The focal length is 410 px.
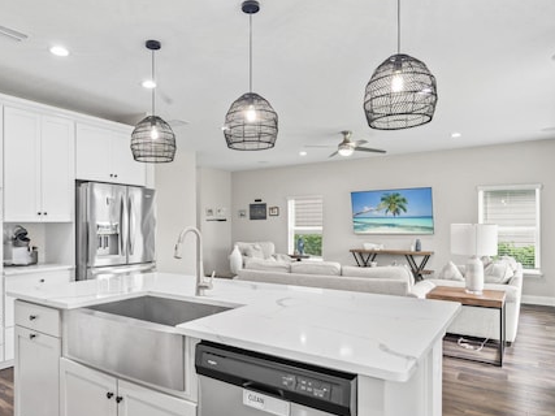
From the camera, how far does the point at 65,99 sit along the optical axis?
4.38m

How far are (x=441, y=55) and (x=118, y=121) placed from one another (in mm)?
3786

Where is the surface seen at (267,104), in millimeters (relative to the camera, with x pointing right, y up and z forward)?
(-67, 587, 2372)

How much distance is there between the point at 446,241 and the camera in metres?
7.74

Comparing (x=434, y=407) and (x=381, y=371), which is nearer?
(x=381, y=371)

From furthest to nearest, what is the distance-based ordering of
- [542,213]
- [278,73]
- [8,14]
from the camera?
[542,213], [278,73], [8,14]

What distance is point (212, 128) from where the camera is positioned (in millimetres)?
5766

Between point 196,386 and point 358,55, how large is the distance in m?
2.91

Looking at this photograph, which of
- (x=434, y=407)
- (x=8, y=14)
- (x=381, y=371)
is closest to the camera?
(x=381, y=371)

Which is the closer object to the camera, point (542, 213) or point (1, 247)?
point (1, 247)

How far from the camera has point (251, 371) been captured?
4.35 ft

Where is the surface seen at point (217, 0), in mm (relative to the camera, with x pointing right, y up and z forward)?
(-376, 1268, 2556)

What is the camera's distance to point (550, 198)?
699 centimetres

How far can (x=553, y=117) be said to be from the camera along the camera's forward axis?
5.57 m

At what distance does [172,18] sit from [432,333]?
8.12ft

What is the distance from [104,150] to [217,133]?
6.60ft

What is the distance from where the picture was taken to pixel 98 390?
5.91ft

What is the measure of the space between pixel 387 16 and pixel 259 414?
8.45 feet

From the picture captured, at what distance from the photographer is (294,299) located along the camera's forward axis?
7.00ft

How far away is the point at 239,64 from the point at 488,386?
3.34 meters

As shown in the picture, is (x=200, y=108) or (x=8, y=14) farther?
(x=200, y=108)

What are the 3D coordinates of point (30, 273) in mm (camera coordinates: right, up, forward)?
(-2318, -616, 3611)

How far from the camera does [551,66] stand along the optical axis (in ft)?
12.7
